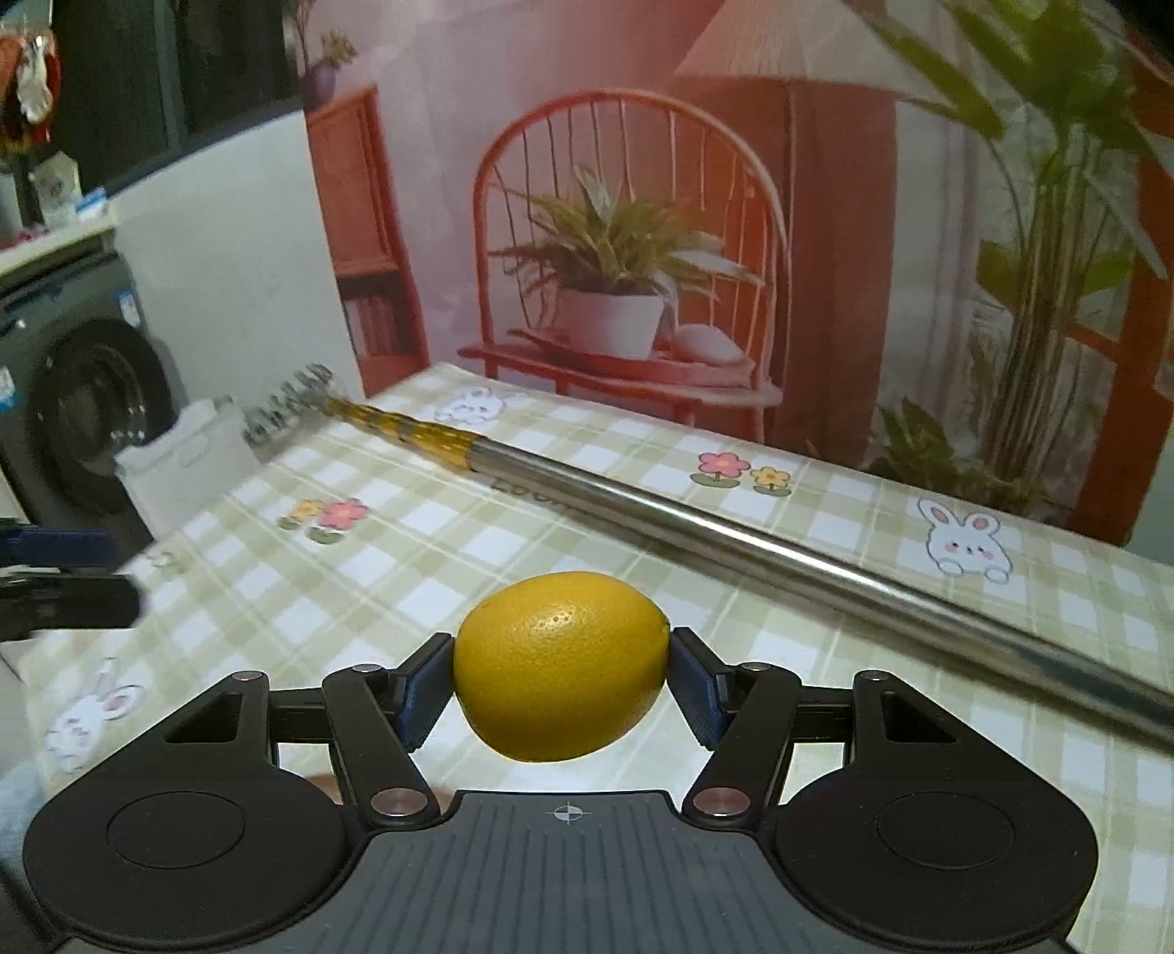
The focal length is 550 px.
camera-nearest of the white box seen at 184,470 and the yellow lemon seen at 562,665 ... the yellow lemon
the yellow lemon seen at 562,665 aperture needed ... 5.3 cm
